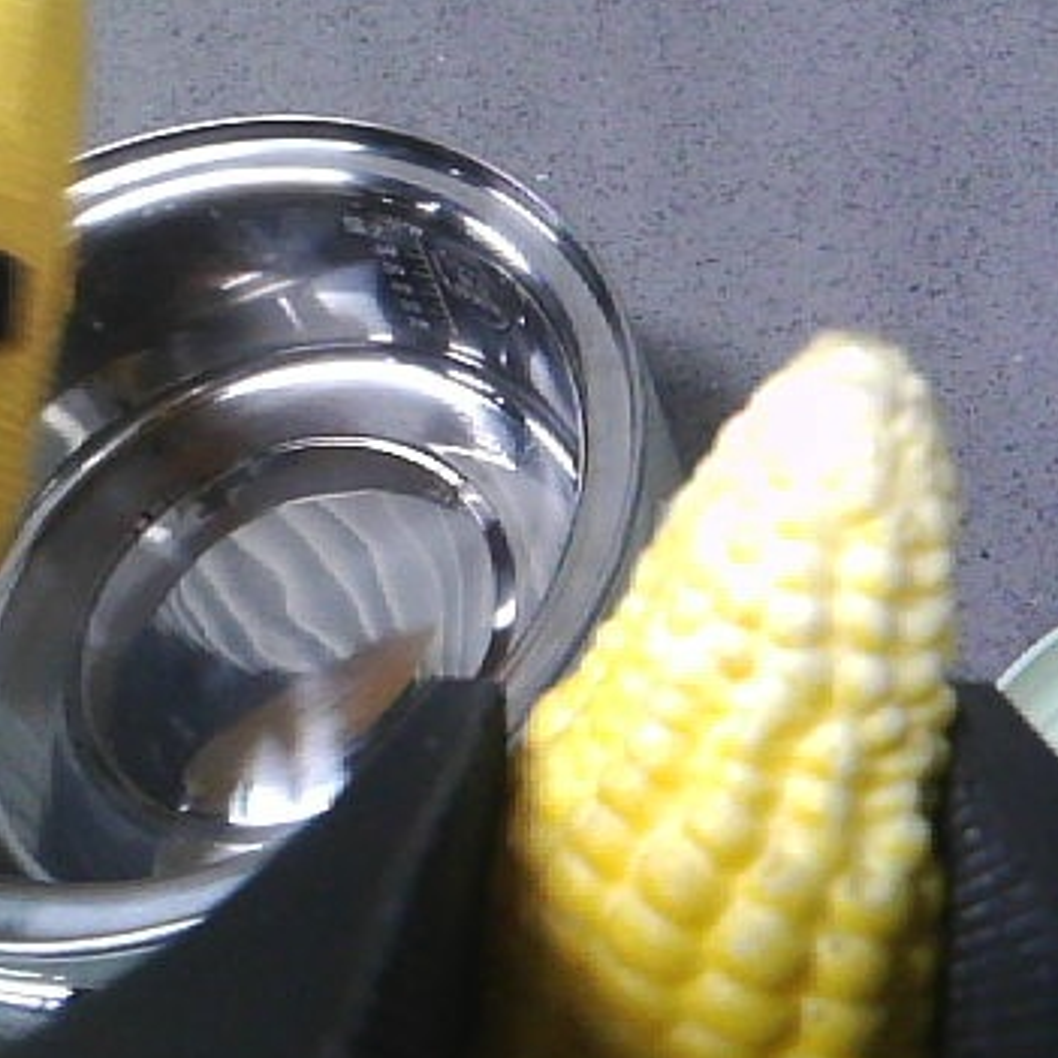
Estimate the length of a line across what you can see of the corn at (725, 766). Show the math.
Real size ~ 3.1 cm
Opposite edges: (517, 756), (935, 777)
Size in pixels = sqrt((935 - 517)**2 + (777 - 756)**2) = 419 px
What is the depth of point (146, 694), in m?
0.45
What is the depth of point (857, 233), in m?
0.56
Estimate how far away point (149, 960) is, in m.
0.08
